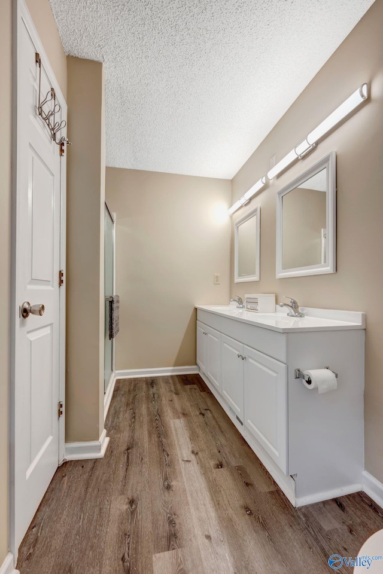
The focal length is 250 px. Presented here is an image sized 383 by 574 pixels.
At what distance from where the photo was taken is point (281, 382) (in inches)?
46.4

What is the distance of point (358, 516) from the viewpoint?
3.54ft

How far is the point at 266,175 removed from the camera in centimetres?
220

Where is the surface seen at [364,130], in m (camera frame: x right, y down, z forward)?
(0.87, -0.79, 1.27)

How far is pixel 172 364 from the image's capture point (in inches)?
114

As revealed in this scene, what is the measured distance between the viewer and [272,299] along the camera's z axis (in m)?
2.00

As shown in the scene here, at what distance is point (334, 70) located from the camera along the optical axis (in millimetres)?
1464

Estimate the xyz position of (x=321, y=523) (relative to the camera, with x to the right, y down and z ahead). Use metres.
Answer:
(0.54, 0.98, 1.05)

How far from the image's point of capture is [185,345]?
2.94 m

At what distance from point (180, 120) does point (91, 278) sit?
1.55m

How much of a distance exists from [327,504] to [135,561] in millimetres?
852

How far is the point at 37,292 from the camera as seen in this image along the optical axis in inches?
43.4

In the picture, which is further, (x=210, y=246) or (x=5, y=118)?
(x=210, y=246)

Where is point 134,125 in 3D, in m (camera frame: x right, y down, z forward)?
(-0.48, -1.38, 2.15)

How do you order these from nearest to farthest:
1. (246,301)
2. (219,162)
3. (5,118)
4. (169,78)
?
(5,118), (169,78), (246,301), (219,162)

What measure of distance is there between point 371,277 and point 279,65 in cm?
141

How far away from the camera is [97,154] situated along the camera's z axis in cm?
151

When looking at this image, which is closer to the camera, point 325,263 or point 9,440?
point 9,440

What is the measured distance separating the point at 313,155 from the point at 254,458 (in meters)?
1.91

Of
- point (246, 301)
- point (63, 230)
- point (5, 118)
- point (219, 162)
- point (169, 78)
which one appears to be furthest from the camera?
point (219, 162)

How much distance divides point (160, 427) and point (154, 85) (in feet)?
7.84

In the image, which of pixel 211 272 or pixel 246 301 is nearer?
pixel 246 301

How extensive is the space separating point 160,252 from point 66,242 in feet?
4.85
